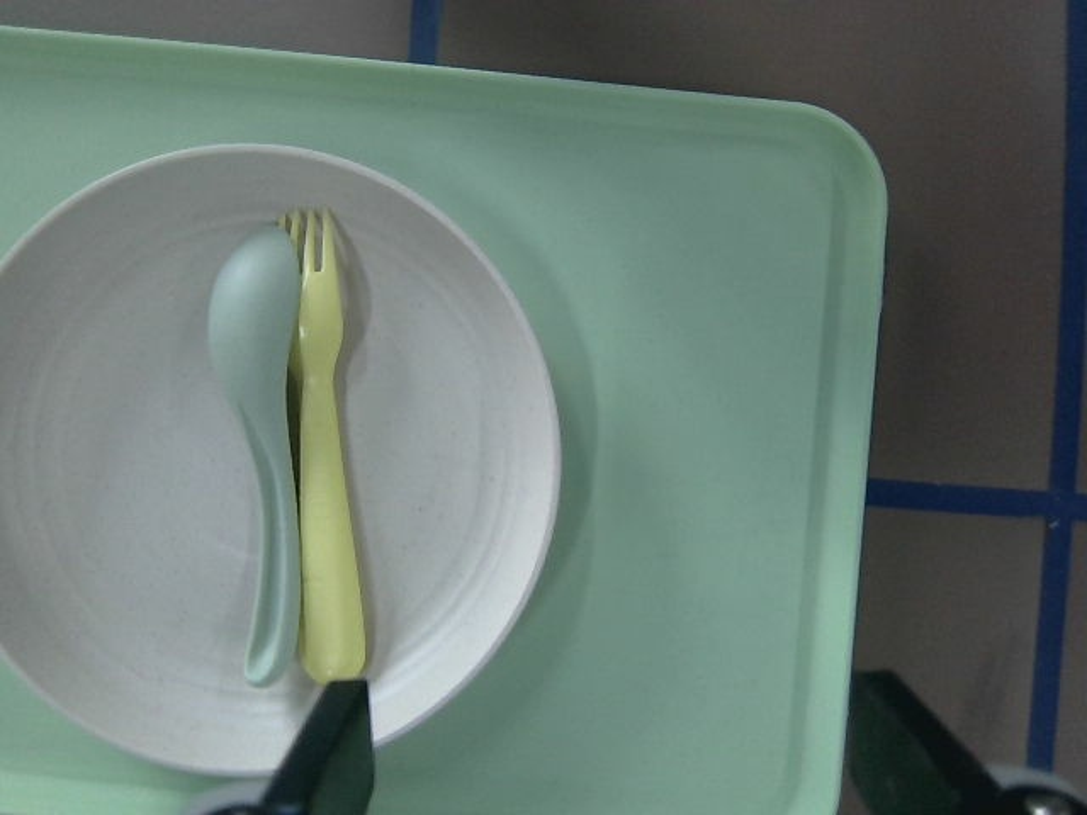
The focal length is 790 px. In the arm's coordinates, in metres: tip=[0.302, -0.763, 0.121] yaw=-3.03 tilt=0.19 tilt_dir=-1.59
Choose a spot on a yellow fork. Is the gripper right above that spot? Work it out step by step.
Yellow fork: pixel (333, 629)
Spot straight below the gripper: (575, 598)
Error right in the picture: about -0.084 m
Error up in the picture: about -0.006 m
Picture right, in the arm's axes = (cos(yaw), sin(yaw)) = (cos(-3.03), sin(-3.03)) = (-0.994, -0.111)
Picture up, in the arm's axes = (-sin(yaw), cos(yaw)) = (0.111, -0.994)
Move = error right * picture right + error up * picture up = -0.084 * (-0.994, -0.111) + (-0.006) * (0.111, -0.994) = (0.083, 0.015) m
Goal = tip + move = (0.302, -0.763) + (0.083, 0.015) = (0.385, -0.748) m
Distance to move = sqrt(0.083^2 + 0.015^2) = 0.084 m
Lined up (within 0.02 m)? 0.084 >= 0.02, so no
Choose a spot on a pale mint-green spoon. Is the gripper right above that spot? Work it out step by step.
Pale mint-green spoon: pixel (259, 284)
Spot straight below the gripper: (575, 598)
Error right in the picture: about -0.106 m
Error up in the picture: about 0.112 m
Picture right, in the arm's axes = (cos(yaw), sin(yaw)) = (cos(-3.03), sin(-3.03)) = (-0.994, -0.111)
Picture up, in the arm's axes = (-sin(yaw), cos(yaw)) = (0.111, -0.994)
Move = error right * picture right + error up * picture up = -0.106 * (-0.994, -0.111) + 0.112 * (0.111, -0.994) = (0.118, -0.100) m
Goal = tip + move = (0.302, -0.763) + (0.118, -0.100) = (0.420, -0.863) m
Distance to move = sqrt(0.118^2 + (-0.100)^2) = 0.155 m
Lined up (within 0.02 m)? 0.155 >= 0.02, so no
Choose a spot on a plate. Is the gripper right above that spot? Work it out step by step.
Plate: pixel (129, 518)
Spot straight below the gripper: (575, 598)
Error right in the picture: about -0.158 m
Error up in the picture: about 0.033 m
Picture right, in the arm's axes = (cos(yaw), sin(yaw)) = (cos(-3.03), sin(-3.03)) = (-0.994, -0.111)
Picture up, in the arm's axes = (-sin(yaw), cos(yaw)) = (0.111, -0.994)
Move = error right * picture right + error up * picture up = -0.158 * (-0.994, -0.111) + 0.033 * (0.111, -0.994) = (0.161, -0.015) m
Goal = tip + move = (0.302, -0.763) + (0.161, -0.015) = (0.463, -0.778) m
Distance to move = sqrt(0.161^2 + (-0.015)^2) = 0.162 m
Lined up (within 0.02 m)? 0.162 >= 0.02, so no
